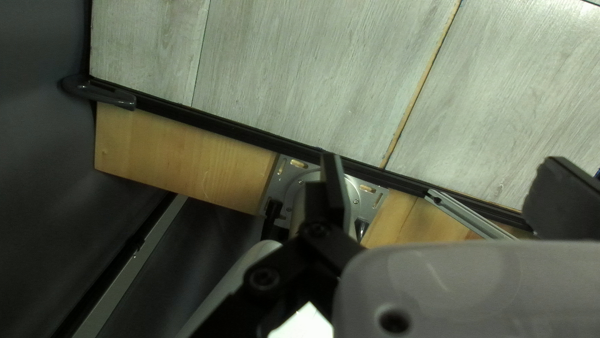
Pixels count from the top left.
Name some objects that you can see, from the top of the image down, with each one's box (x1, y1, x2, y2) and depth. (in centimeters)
- light wooden board: [387, 0, 600, 209]; 47.1 cm
- light wooden board: [90, 0, 209, 105]; 48.3 cm
- light wooden board: [192, 0, 459, 165]; 48.3 cm
- black metal rail: [90, 78, 532, 231]; 50.9 cm
- light wooden board: [95, 103, 276, 214]; 54.9 cm
- silver metal bar: [425, 189, 518, 240]; 47.6 cm
- light wooden board: [361, 190, 537, 248]; 56.7 cm
- silver metal bar: [72, 194, 188, 338]; 56.8 cm

